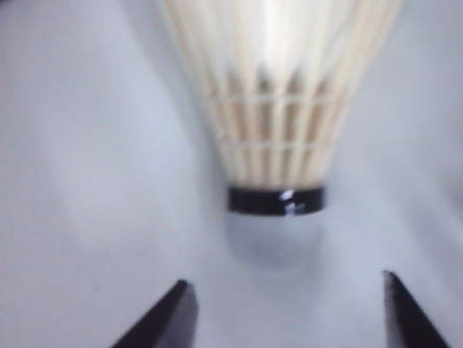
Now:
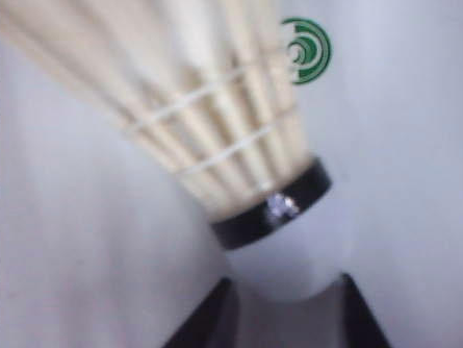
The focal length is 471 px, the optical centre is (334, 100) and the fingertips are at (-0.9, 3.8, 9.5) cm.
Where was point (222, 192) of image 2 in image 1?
[244, 170]
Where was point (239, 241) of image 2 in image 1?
[242, 209]
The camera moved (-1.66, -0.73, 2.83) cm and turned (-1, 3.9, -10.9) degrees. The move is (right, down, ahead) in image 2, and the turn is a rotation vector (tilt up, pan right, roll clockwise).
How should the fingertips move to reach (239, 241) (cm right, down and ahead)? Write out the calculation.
Match in image 1: (242, 209)
Lens distortion: small
Without the rotation = (242, 209) rotated by (1, -3.9, 10.9) degrees = (190, 180)
Disparity in y = 180 - 241 = -61 px
Pixels from centre = 180 - 100 = 80 px
Depth = (focal length · move down - pixels from centre · move ahead) / disparity = (471 · (-0.73) - 80 · 2.83) / (-61) = (-343.83 - 226.4) / (-61) = -570.23 / (-61) = 9.3 cm
Right of the camera = (x - centre x) · depth / focal length = (239 - 334) · 9.3 / 471 = -1.9 cm
Down from the camera = (y - centre y) · depth / focal length = (241 - 100) · 9.3 / 471 = 2.8 cm
From the fingertips = (right, down, depth) - fingertips = (-1.9, 2.8, 9.3) - (-0.9, 3.8, 9.5) = (-1.0, -1.0, -0.2) cm
Between the fingers? yes
